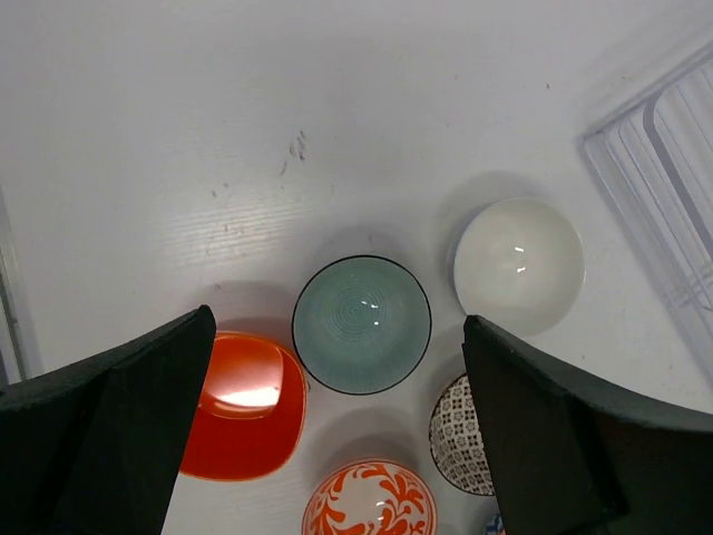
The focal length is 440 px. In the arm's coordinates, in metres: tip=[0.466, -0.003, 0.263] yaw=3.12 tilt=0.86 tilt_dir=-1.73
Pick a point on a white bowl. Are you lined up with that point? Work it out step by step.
White bowl: at (518, 270)
Where the gripper would land, going straight down: (311, 284)
Error right in the image ≈ 0.194 m
Error up in the image ≈ 0.010 m
Image right, in the arm's axes = (cos(yaw), sin(yaw)) = (cos(3.12), sin(3.12)) = (-1.000, 0.022)
Image up, in the arm's axes = (-sin(yaw), cos(yaw)) = (-0.022, -1.000)
Move = error right × image right + error up × image up = 0.194 × (-1.000, 0.022) + 0.010 × (-0.022, -1.000) = (-0.194, -0.006) m
Goal = tip + move = (0.466, -0.003) + (-0.194, -0.006) = (0.272, -0.009) m
Length of the move = √((-0.194)² + (-0.006)²) = 0.194 m
Lined up (within 0.02 m)? 0.194 ≥ 0.02, so no
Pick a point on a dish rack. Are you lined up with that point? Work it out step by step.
Dish rack: at (650, 155)
Where the gripper would land, going straight down: (311, 284)
Error right in the image ≈ 0.341 m
Error up in the image ≈ 0.126 m
Image right, in the arm's axes = (cos(yaw), sin(yaw)) = (cos(3.12), sin(3.12)) = (-1.000, 0.022)
Image up, in the arm's axes = (-sin(yaw), cos(yaw)) = (-0.022, -1.000)
Move = error right × image right + error up × image up = 0.341 × (-1.000, 0.022) + 0.126 × (-0.022, -1.000) = (-0.344, -0.118) m
Goal = tip + move = (0.466, -0.003) + (-0.344, -0.118) = (0.122, -0.121) m
Length of the move = √((-0.344)² + (-0.118)²) = 0.364 m
Lined up (within 0.02 m)? 0.364 ≥ 0.02, so no
